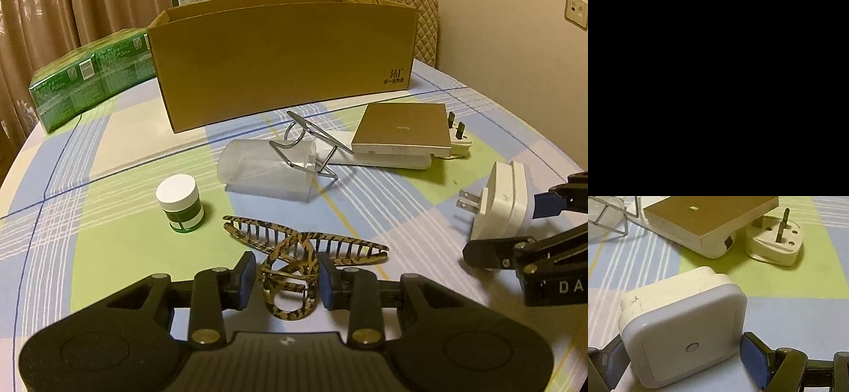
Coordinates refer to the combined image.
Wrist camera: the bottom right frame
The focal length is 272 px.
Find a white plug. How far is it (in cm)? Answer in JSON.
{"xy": [684, 326], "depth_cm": 11.0}
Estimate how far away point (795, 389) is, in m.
0.068
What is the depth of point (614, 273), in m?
0.220
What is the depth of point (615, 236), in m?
0.252
